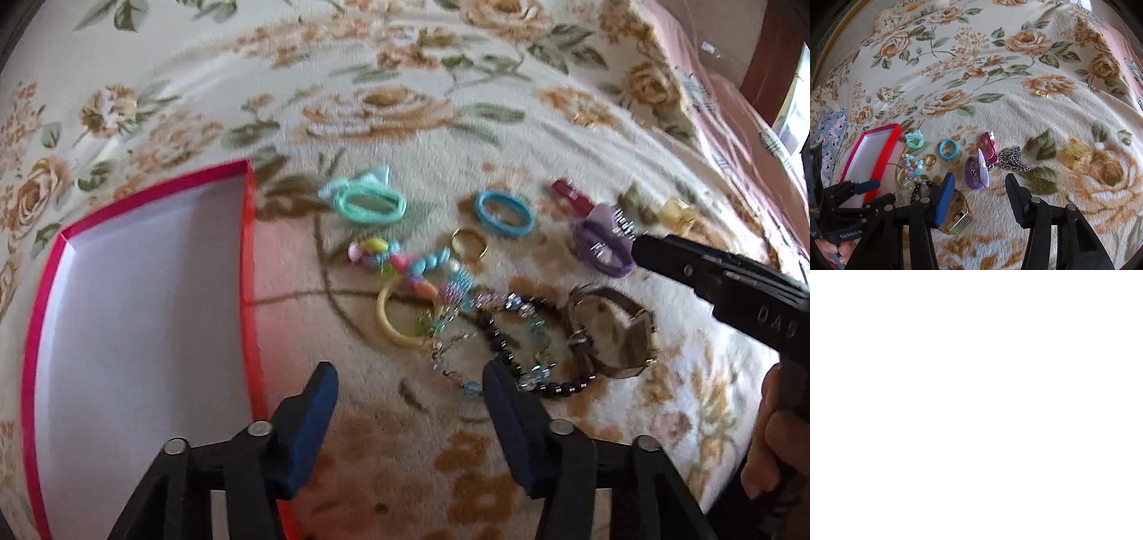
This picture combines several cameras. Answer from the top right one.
**Question:** Pixel x=911, y=105: more than 20 inches from the lens or not? Answer yes or no.
**Answer:** no

**Question:** Of the two, pixel x=998, y=223 and pixel x=913, y=218, which is closest to the camera?
**Answer:** pixel x=913, y=218

**Question:** pixel x=951, y=91 or pixel x=917, y=68 nearer to camera
**Answer:** pixel x=951, y=91

**Question:** Could you tell me how far apart pixel x=951, y=91 and pixel x=917, y=68 really are?
**Answer:** approximately 10.3 inches

**Question:** distance camera pixel x=1072, y=160
**Answer:** approximately 5.3 inches

**Question:** Pixel x=888, y=102 is how far from the camera?
**Answer:** approximately 18.2 inches

